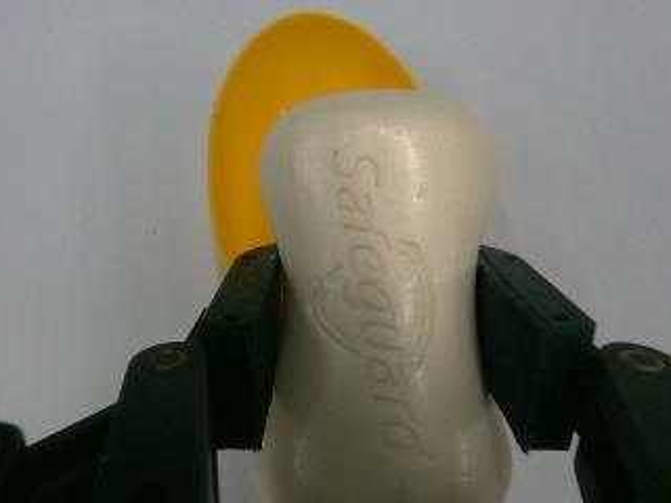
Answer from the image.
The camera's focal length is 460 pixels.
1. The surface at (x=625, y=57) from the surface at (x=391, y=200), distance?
Around 0.214 m.
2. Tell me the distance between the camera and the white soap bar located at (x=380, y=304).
Roughly 0.072 m.
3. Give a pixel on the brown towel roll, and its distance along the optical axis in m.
I'd need a view that shows the brown towel roll, and this one doesn't.
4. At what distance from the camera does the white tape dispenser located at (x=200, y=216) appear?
There isn't a white tape dispenser in this view.
